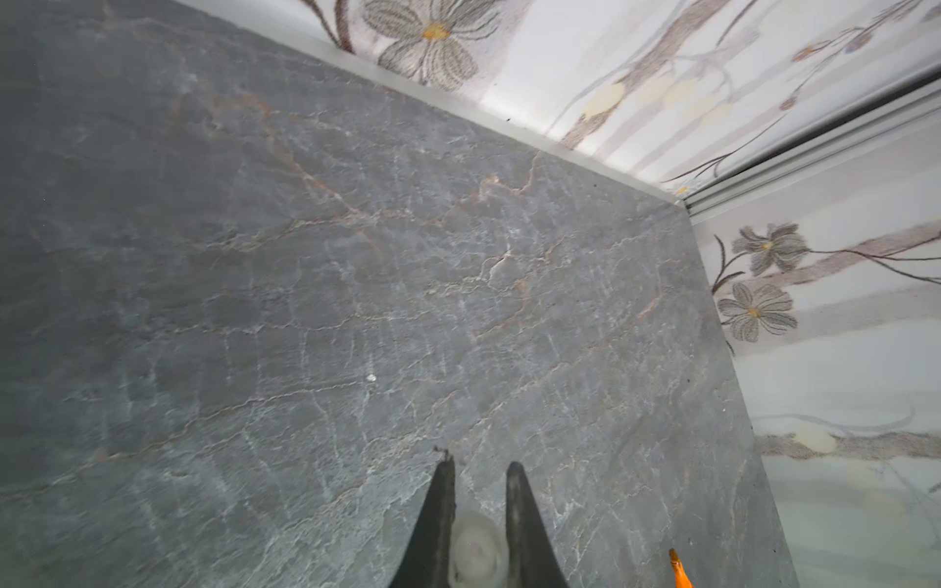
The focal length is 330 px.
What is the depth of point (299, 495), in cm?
14.9
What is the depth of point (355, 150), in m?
0.211
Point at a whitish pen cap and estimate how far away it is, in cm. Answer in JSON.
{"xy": [475, 551], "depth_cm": 6.5}
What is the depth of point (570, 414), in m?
0.270
